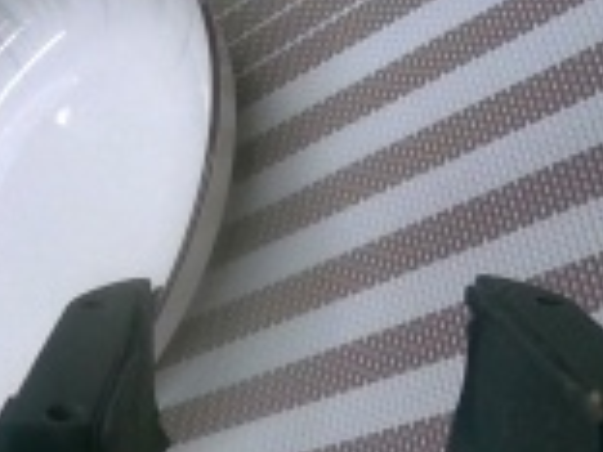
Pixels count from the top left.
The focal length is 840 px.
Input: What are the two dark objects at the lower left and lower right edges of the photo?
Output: They are the fingers of the gripper.
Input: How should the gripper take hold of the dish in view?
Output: It should grasp the dish gently by its rim and keep it level while lifting.
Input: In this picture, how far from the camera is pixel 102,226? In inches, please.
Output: 10.6
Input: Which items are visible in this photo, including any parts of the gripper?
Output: A glossy white dish, a striped woven surface and two dark gripper fingers.
